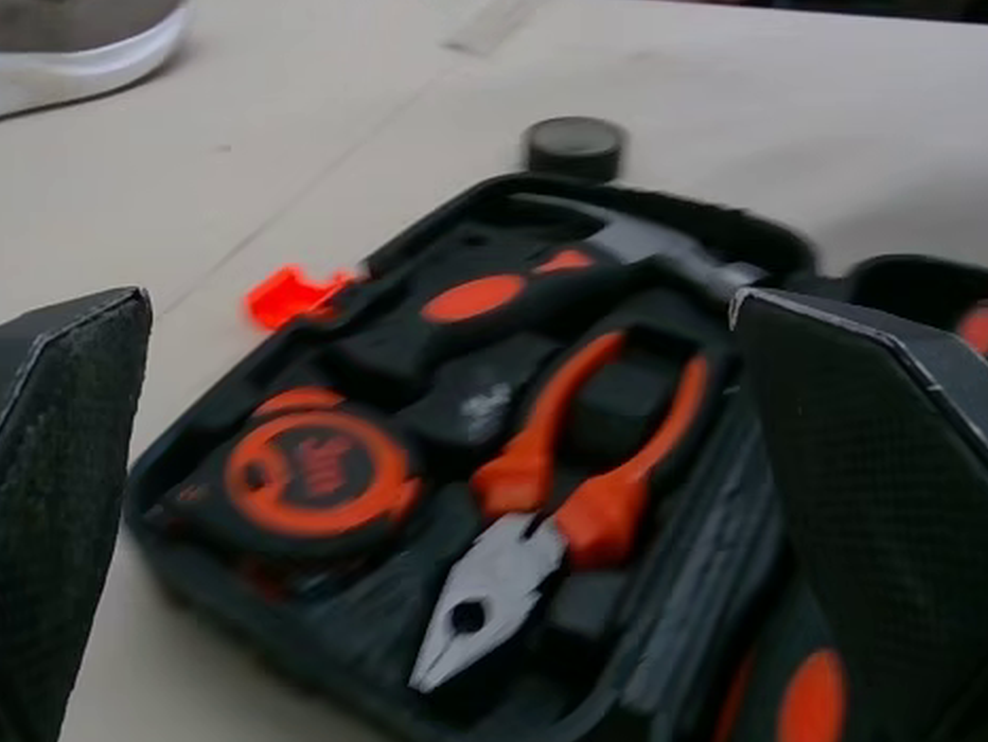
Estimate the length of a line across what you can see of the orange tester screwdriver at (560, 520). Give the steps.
Actual size ≈ 4.7 cm
Edges: (475, 474), (628, 557)
Apparent size = √((628 − 475)² + (557 − 474)²) = 174 px
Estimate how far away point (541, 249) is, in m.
0.329
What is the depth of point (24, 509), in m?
0.065
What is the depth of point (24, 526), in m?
0.065
